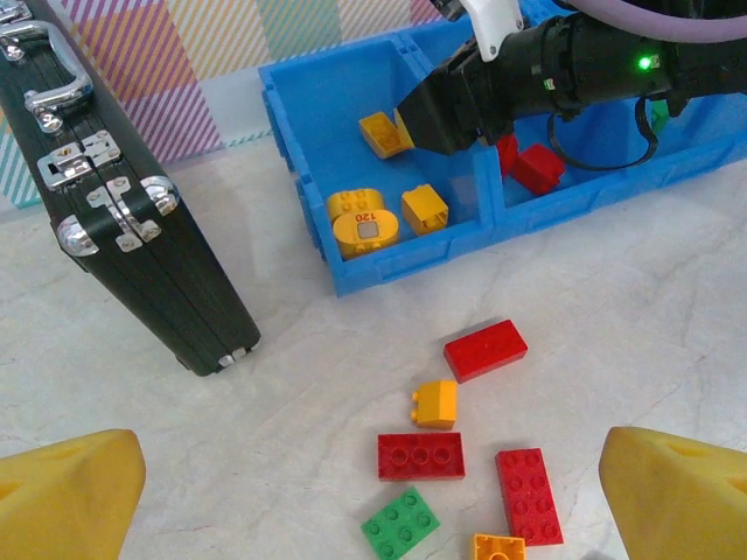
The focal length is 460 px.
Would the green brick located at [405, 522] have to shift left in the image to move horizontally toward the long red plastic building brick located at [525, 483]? No.
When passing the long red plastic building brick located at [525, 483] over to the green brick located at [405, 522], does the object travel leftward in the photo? Yes.
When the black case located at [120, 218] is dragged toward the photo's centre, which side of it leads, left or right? Right.
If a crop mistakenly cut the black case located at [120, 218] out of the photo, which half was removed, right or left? Left.
